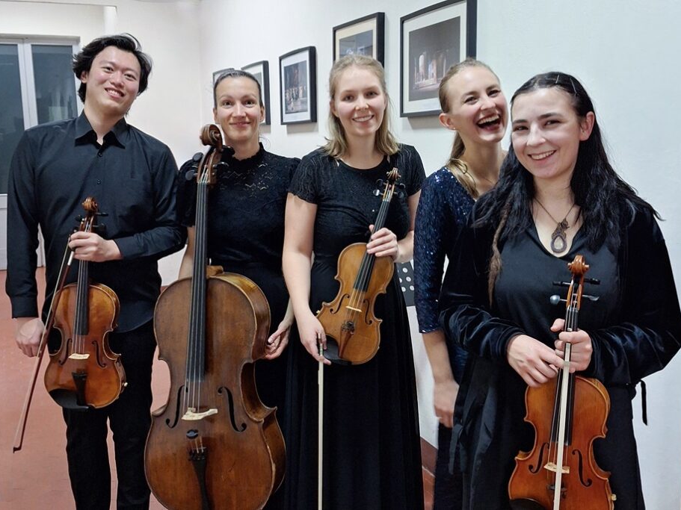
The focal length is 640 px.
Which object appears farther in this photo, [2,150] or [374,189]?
[2,150]

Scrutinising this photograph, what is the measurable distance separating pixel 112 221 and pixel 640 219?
140 centimetres

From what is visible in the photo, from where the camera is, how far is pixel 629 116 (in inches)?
69.2

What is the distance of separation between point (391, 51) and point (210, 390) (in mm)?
1769

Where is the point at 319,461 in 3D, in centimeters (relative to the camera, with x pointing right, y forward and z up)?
(-6, 177, -57)

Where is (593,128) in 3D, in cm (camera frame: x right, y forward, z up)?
(48, 123, 24)

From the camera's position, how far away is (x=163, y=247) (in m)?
1.88

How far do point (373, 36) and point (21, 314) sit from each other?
1.88m

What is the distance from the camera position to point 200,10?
5803 millimetres

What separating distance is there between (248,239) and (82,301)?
0.49 meters

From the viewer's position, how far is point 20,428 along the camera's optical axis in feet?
6.11

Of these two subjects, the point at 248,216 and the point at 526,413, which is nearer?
the point at 526,413

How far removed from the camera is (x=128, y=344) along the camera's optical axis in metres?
1.90

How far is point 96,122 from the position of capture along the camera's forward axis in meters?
1.92

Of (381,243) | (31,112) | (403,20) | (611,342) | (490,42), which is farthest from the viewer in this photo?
(31,112)

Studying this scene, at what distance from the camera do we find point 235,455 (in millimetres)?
1705

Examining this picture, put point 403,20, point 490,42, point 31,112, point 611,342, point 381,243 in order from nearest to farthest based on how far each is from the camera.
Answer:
point 611,342, point 381,243, point 490,42, point 403,20, point 31,112

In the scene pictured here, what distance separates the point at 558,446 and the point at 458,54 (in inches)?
65.9

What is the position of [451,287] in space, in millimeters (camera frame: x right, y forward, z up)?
(232, 1346, -69)

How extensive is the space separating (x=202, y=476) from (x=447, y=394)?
701 millimetres

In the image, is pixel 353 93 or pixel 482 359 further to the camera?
pixel 353 93

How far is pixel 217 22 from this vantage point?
5377mm

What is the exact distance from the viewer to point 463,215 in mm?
1471
